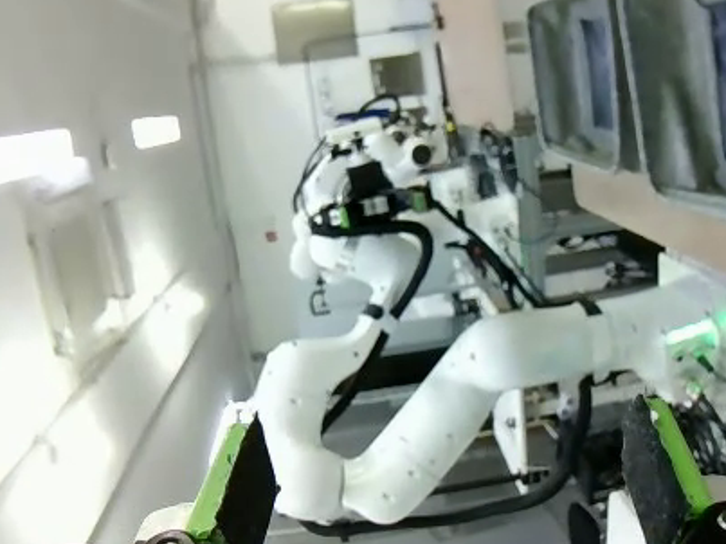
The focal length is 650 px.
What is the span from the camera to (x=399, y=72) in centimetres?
611.6

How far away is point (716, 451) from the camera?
0.90 meters

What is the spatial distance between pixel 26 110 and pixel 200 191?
274.8 cm

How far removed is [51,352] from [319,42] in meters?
4.34

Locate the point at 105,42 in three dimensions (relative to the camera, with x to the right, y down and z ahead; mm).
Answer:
(-1591, -1381, 3661)

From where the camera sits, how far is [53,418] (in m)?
2.51

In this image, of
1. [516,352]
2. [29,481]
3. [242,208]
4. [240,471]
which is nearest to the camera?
[240,471]

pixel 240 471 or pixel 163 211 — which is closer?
pixel 240 471

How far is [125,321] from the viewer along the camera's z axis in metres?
3.47

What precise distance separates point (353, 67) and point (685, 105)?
578.1 cm

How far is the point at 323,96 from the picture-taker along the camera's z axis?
20.029 ft

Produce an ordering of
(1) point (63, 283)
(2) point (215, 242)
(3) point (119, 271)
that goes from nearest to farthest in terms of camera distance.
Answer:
(1) point (63, 283) → (3) point (119, 271) → (2) point (215, 242)

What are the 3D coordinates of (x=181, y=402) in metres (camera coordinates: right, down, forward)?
(-1.173, 0.838, 4.087)

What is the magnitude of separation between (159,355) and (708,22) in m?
3.77

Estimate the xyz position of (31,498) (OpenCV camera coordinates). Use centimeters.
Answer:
(-127.1, 86.1, 220.3)

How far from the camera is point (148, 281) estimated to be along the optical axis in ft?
12.83

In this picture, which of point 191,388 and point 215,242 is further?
point 215,242

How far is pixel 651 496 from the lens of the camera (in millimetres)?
119

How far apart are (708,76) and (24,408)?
2513 mm

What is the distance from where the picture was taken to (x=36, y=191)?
2.67 metres

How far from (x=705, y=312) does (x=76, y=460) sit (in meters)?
2.59

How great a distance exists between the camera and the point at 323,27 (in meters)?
6.02

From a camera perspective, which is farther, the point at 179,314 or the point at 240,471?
the point at 179,314
